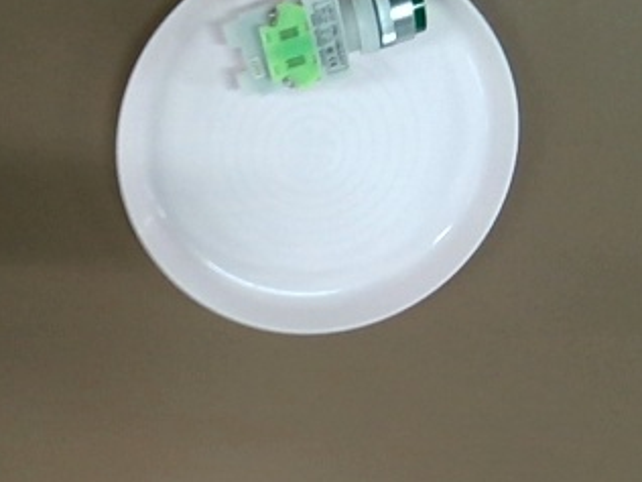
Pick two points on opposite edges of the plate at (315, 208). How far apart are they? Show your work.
Physical size: about 18.1 cm
Edge pixels: (118, 138), (517, 138)
Size in pixels = 517 - 118 = 399 px
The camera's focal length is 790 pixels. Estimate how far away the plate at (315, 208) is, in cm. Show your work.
Depth = focal length * physical size / size in pixels = 790 * 18.1 / 399 = 35.8 cm
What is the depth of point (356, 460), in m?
0.47
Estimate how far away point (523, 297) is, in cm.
41.4
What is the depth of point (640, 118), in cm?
36.5
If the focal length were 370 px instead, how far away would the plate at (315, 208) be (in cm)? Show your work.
Depth = focal length * physical size / size in pixels = 370 * 18.1 / 399 = 16.8 cm
